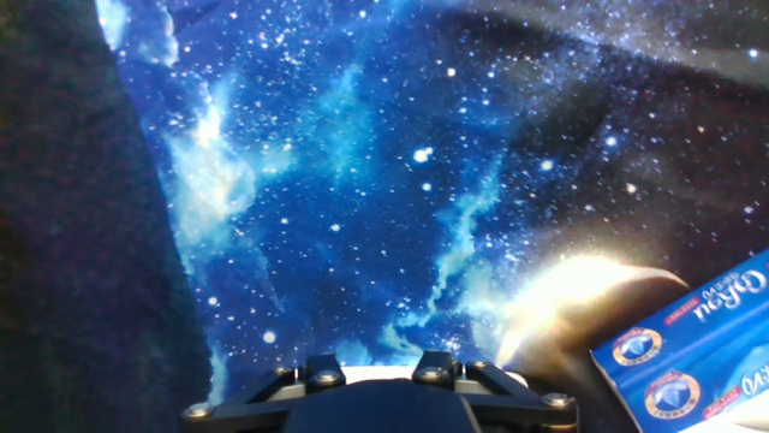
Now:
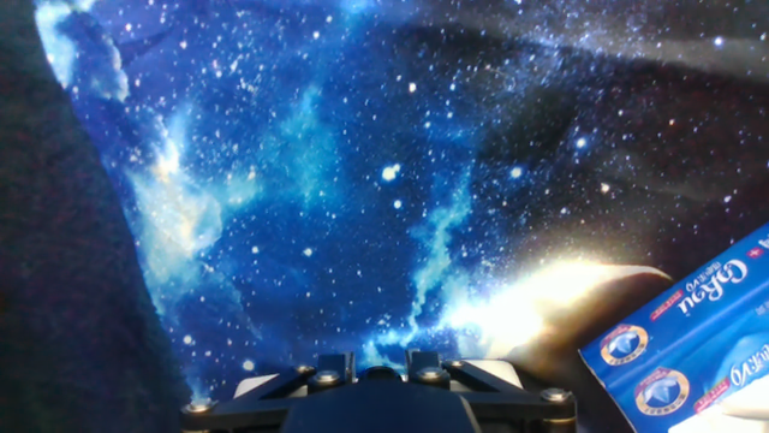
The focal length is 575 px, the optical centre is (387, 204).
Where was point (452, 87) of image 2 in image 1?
[491, 75]
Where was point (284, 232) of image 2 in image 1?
[313, 206]
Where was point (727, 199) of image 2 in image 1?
[748, 210]
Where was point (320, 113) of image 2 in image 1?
[359, 91]
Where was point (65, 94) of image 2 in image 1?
[112, 57]
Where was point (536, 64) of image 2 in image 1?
[575, 59]
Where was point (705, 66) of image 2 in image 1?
[738, 77]
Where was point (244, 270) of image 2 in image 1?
[272, 238]
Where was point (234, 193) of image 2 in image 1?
[269, 163]
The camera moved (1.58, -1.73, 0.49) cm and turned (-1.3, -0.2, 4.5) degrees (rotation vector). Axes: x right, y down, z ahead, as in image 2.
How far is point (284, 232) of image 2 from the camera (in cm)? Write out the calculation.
Match in image 1: (313, 206)
Lens distortion: small
With the camera's turn undone = (313, 206) rotated by (1.3, 0.2, -4.5) degrees = (315, 199)
Shift in y = 199 - 232 = -33 px
Pixels from centre = 199 - 204 = -5 px
Depth = (focal length × move down - pixels from centre × move ahead) / shift = (575 × (-1.73) - (-5) × 0.49) / (-33) = (-994.75 - (-2.45)) / (-33) = -992.3 / (-33) = 30.1 cm
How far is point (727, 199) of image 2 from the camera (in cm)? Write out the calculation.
Match in image 1: (748, 210)
Lens distortion: small
With the camera's turn undone = (748, 210) rotated by (1.3, 0.2, -4.5) degrees = (750, 168)
Shift in y = 168 - 199 = -31 px
Pixels from centre = 168 - 204 = -36 px
Depth = (focal length × move down - pixels from centre × move ahead) / shift = (575 × (-1.73) - (-36) × 0.49) / (-31) = (-994.75 - (-17.64)) / (-31) = -977.11 / (-31) = 31.5 cm
